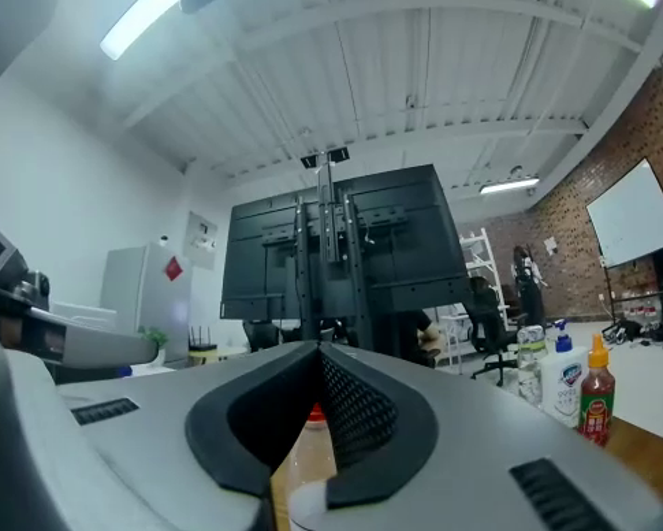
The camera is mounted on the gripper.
How far away from the viewer does the spot at pixel <472, 248> sit? Round it. -> 3.6m
what's the real distance the spot at pixel <278, 210> to the spot at pixel <405, 143>
Round it. -> 2.0m
i need the depth for the spot at pixel <278, 210>
Round it. -> 1.1m
depth from camera for the spot at pixel <442, 361>
Round it. -> 3.0m
How far is the spot at pixel <443, 231> from where the picture was taken? Round it. -> 0.9m
Camera distance of the spot at pixel <405, 143>? Round it. -> 2.2m
